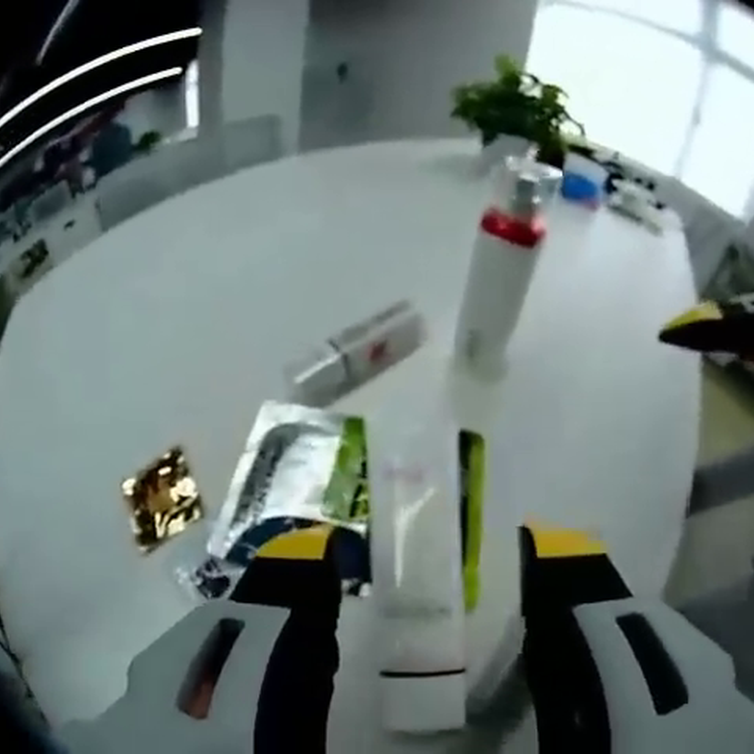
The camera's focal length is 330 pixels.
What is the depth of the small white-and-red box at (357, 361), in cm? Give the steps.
Physical span ≈ 4.2 cm
Edges: (340, 333), (368, 380)
Span in pixels = √((368 - 340)² + (380 - 333)²) = 55 px
Depth = focal length · physical span / span in pixels = 330 · 4.2 / 55 = 25.2 cm
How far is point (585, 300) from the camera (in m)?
0.367
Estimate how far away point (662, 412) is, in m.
0.260
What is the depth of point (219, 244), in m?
0.398
